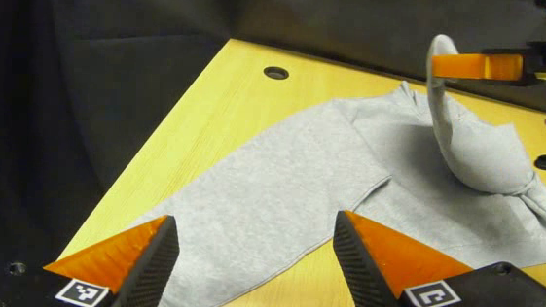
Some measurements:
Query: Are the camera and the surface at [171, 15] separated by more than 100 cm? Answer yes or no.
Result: No
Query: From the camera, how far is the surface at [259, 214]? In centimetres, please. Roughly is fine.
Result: 34
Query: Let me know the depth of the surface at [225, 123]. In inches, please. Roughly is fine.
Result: 18
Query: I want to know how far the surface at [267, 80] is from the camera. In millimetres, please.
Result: 569
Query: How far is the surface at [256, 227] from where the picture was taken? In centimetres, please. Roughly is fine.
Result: 33
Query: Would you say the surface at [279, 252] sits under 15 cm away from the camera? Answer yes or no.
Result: No
